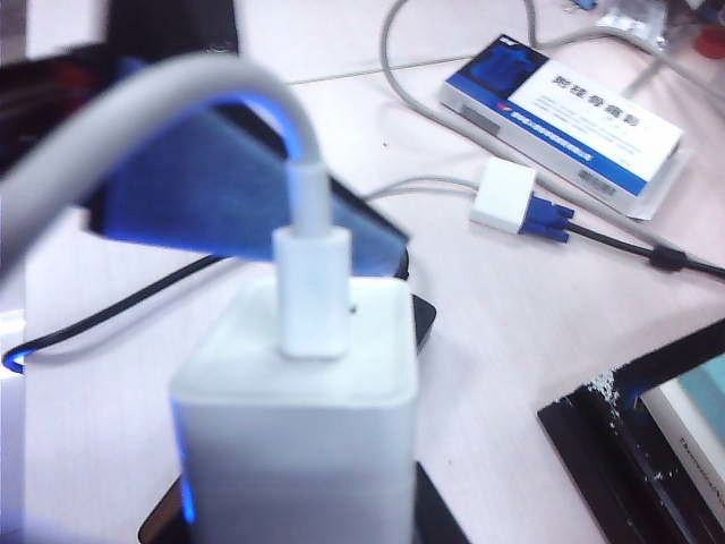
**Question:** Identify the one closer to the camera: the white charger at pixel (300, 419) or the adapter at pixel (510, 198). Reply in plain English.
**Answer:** Out of the white charger at pixel (300, 419) and the adapter at pixel (510, 198), closest to the camera is the white charger.

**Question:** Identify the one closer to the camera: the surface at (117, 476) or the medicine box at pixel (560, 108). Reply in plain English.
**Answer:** Out of the surface at (117, 476) and the medicine box at pixel (560, 108), closest to the camera is the surface at (117, 476).

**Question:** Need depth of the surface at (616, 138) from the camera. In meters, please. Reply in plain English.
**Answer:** From the lens, the surface at (616, 138) is about 0.433 m away.

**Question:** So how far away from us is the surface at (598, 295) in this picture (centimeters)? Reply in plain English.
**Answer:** The surface at (598, 295) has a depth from the camera of 38.4 cm.

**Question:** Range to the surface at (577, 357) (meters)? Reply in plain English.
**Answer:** From the lens, the surface at (577, 357) is about 0.357 m away.

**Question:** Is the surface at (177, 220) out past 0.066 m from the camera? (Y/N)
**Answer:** Y

